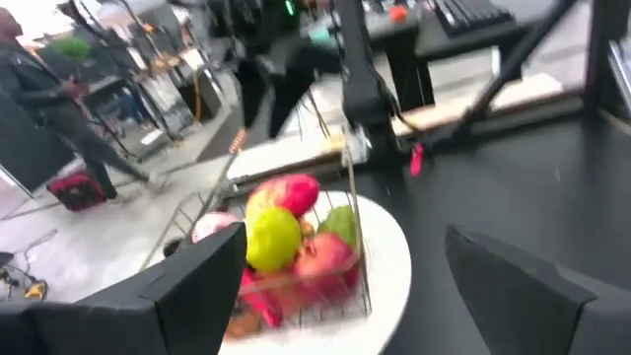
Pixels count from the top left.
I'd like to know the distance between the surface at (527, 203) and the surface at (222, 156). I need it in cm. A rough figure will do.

Looks like 303 centimetres.

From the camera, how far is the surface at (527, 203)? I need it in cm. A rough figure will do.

About 42 centimetres from the camera.

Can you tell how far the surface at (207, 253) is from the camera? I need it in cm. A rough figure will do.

It's about 8 centimetres away.

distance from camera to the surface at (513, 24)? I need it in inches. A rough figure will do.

31 inches or so.

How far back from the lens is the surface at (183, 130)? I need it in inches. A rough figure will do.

It's 167 inches away.

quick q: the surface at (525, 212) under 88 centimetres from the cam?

yes

